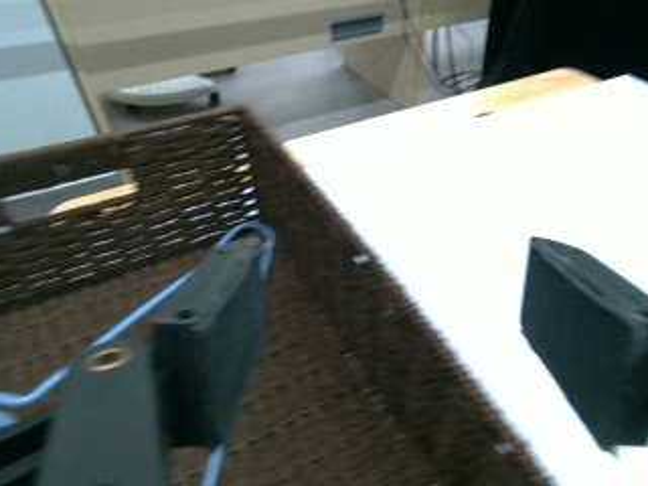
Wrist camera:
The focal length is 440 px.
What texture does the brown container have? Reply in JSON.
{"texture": "woven"}
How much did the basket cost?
The photo can't show what the basket cost.
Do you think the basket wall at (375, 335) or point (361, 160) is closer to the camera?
the basket wall at (375, 335)
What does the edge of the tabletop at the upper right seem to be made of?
It seems to be made of wood.
